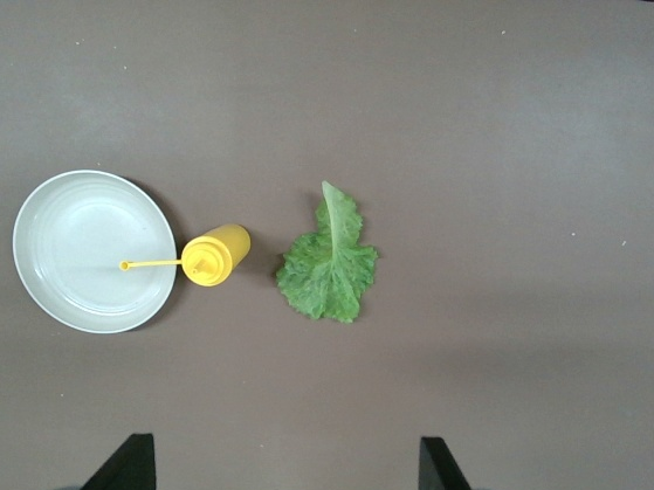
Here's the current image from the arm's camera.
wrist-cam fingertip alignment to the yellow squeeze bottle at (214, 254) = 8.3 cm to the left, then 5.6 cm up
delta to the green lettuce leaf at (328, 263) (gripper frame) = 2.3 cm to the right, then 3.8 cm up, then 38.7 cm forward
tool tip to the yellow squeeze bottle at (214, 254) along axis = 25.7 cm
